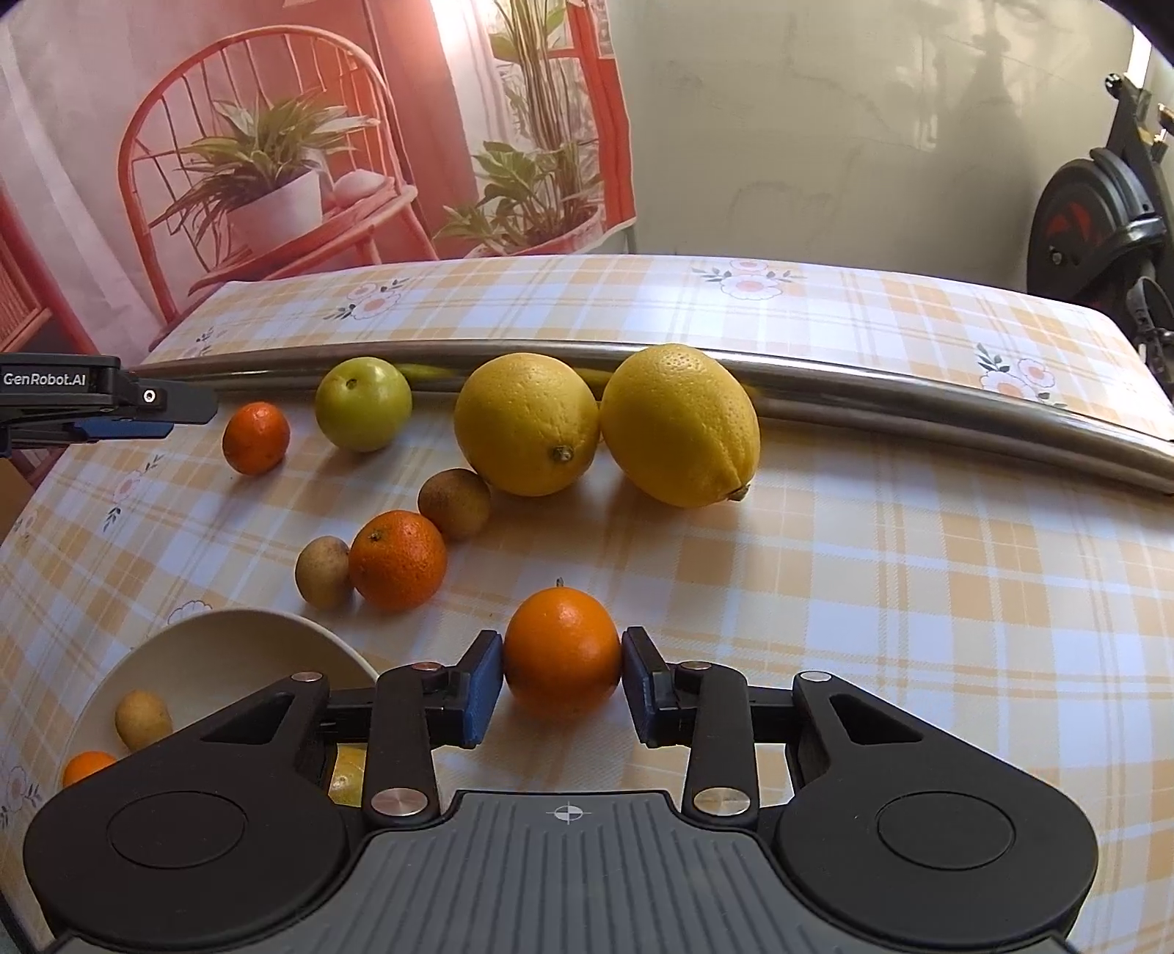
Suppose the green apple and the lemon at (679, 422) swapped spots. In the image, which side of the green apple would the lemon then be on: right or left? left
Which side should I shove the green apple from, left or right, so it slides out of the frame across the more distant side edge? left
If this image were rotated 180 degrees, on which side of the lemon would the small orange at (397, 555) be, right or left? right
